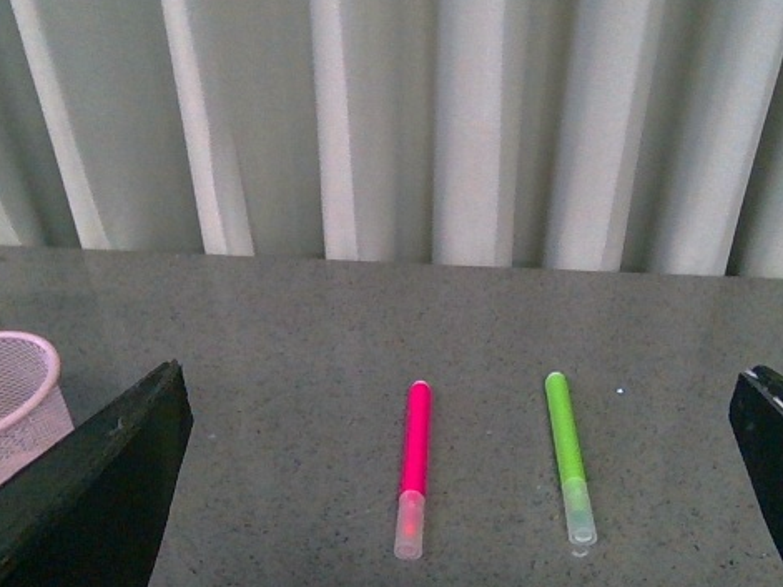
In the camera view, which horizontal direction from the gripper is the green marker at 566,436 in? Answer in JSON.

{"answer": "right"}

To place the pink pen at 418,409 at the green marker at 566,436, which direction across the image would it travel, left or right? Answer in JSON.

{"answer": "right"}

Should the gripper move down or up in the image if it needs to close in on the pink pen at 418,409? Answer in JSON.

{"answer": "down"}

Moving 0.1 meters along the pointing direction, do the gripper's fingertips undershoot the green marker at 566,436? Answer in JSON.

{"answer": true}

